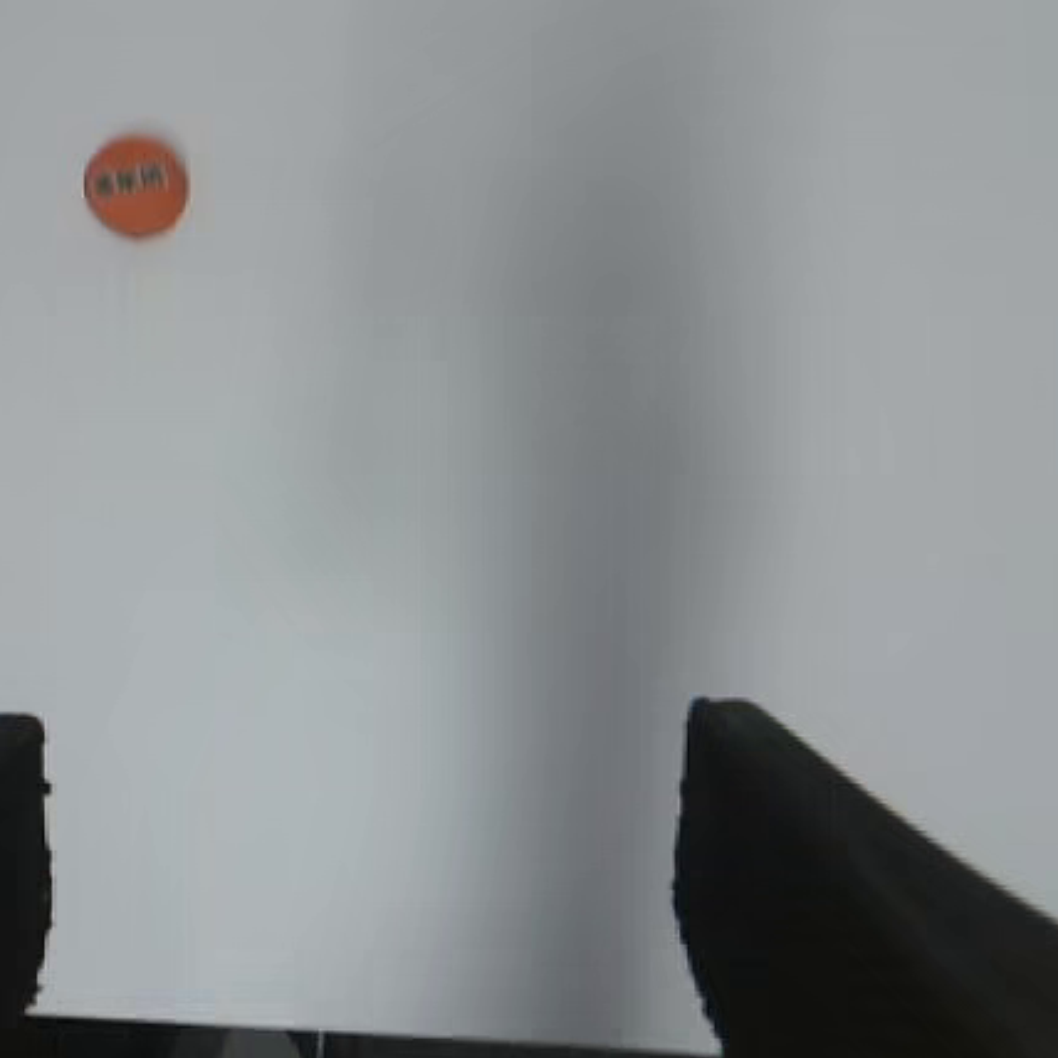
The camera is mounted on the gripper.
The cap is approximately 3.2 centimeters in width.
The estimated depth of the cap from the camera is 38.5 centimeters.
